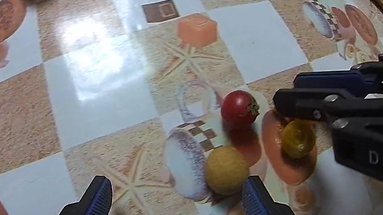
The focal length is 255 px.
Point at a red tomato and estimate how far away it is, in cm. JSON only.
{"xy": [238, 109], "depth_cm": 14.3}
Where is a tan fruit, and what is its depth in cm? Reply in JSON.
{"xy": [226, 170], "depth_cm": 12.9}
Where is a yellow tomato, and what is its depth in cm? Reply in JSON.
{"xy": [297, 138], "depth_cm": 14.5}
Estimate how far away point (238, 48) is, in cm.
17.8
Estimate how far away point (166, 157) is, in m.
0.149
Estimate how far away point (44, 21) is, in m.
0.173
